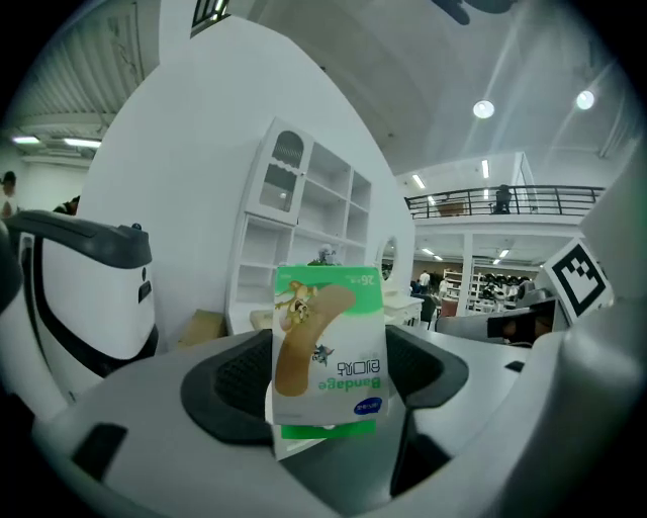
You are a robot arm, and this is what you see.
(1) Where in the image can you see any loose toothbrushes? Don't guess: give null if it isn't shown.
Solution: null
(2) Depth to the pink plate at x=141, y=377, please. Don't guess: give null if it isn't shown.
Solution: null
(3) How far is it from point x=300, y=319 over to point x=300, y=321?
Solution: ~0.1 centimeters
